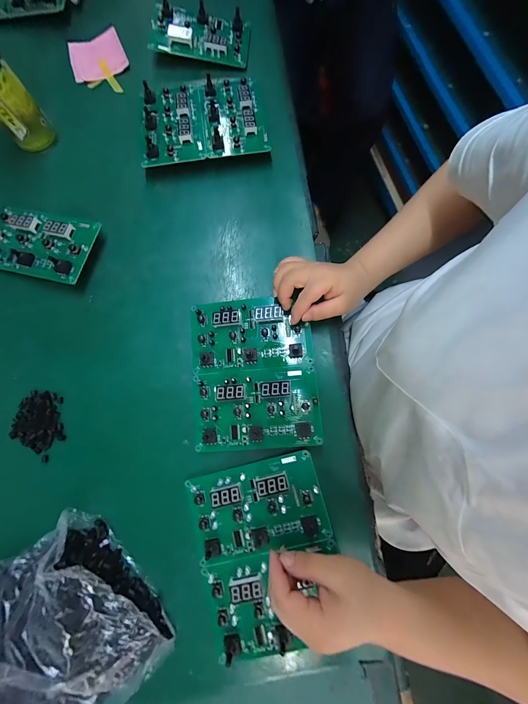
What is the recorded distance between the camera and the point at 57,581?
11.46 inches

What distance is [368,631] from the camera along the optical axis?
0.232 meters

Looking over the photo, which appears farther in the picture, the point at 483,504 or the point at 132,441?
the point at 132,441

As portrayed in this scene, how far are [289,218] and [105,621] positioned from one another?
56.3 centimetres

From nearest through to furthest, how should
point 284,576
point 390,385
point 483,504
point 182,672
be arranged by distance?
point 483,504 < point 390,385 < point 284,576 < point 182,672

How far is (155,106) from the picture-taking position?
433 mm

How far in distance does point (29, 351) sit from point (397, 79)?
1.232m

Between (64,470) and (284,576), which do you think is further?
(64,470)

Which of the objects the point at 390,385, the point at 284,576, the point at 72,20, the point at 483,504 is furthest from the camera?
the point at 72,20

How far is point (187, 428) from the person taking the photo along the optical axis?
361mm

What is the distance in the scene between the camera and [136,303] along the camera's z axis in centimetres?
38.8

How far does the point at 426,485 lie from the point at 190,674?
14.58 inches

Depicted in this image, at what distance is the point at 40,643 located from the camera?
0.280 m

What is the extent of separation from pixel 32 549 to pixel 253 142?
0.631 m

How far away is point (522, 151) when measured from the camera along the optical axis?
189 millimetres

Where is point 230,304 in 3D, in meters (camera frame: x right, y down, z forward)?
(-0.049, -0.070, 0.381)

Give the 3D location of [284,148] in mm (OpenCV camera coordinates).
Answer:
(32, -329, 419)

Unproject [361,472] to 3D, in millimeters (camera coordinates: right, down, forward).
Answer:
(128, 158, 357)

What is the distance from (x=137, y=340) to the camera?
1.251 feet

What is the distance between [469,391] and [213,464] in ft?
0.962

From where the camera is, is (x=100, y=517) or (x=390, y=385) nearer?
(x=390, y=385)

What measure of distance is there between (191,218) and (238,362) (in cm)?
23.8

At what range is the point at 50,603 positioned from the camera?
28.6cm
